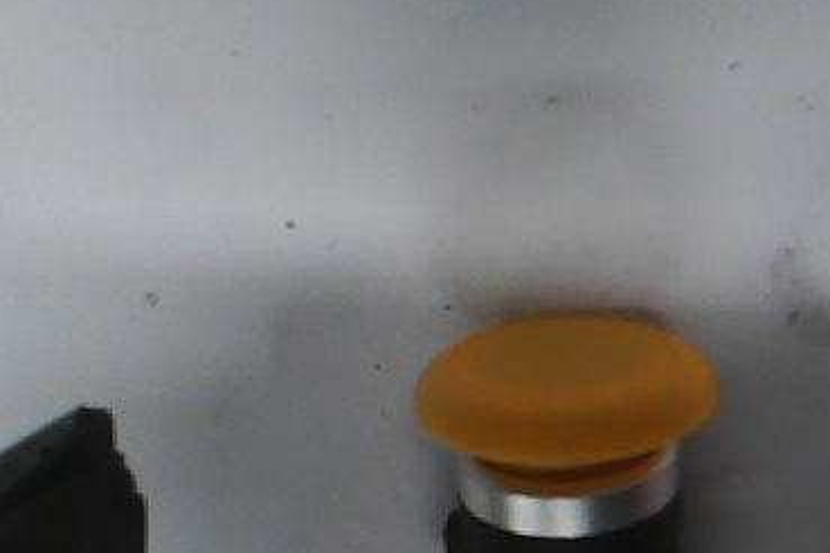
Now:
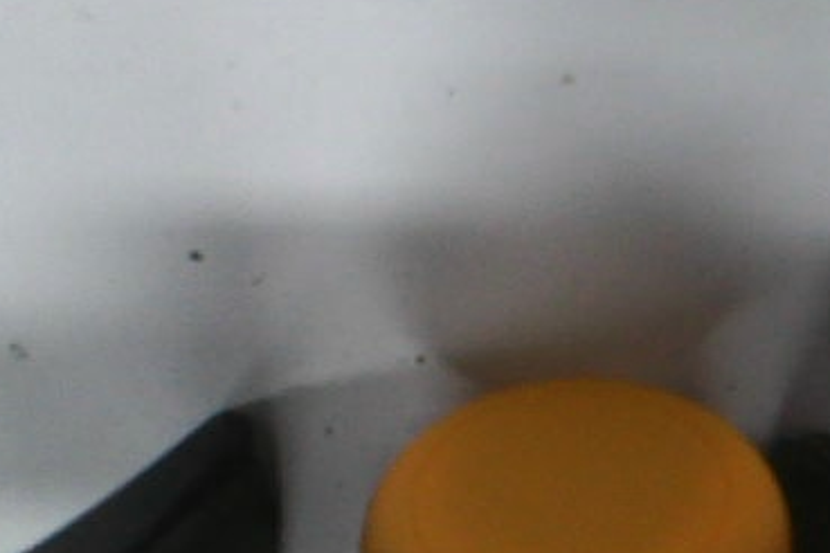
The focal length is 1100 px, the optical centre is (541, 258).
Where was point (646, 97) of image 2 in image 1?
[607, 114]
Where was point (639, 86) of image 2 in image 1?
[602, 106]
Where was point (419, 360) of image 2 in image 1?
[446, 308]
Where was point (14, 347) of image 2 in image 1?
[153, 301]
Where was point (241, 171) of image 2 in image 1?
[330, 166]
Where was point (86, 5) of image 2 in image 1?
[237, 50]
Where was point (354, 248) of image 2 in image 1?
[405, 223]
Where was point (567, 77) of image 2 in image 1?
[554, 100]
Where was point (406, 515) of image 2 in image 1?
[448, 372]
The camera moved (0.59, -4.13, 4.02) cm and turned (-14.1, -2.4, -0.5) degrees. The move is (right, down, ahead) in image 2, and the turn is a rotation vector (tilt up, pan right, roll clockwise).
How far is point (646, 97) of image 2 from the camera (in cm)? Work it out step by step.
In image 1: (607, 114)
Lens distortion: small
Corrected for the turn = (607, 114) rotated by (14.1, 2.4, 0.5) degrees = (662, -177)
Shift in y = -177 − 97 = -274 px
Pixels from centre = -177 − 258 = -435 px
Depth = (focal length × move down − pixels from centre × move ahead) / shift = (1100 × (-4.13) − (-435) × 4.02) / (-274) = (-4543 − (-1748.7)) / (-274) = -2794.3 / (-274) = 10.2 cm
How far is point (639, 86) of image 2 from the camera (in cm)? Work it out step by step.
In image 1: (602, 106)
Lens distortion: small
Corrected for the turn = (602, 106) rotated by (14.1, 2.4, 0.5) degrees = (657, -186)
Shift in y = -186 − 86 = -272 px
Pixels from centre = -186 − 258 = -444 px
Depth = (focal length × move down − pixels from centre × move ahead) / shift = (1100 × (-4.13) − (-444) × 4.02) / (-272) = (-4543 − (-1784.88)) / (-272) = -2758.12 / (-272) = 10.1 cm
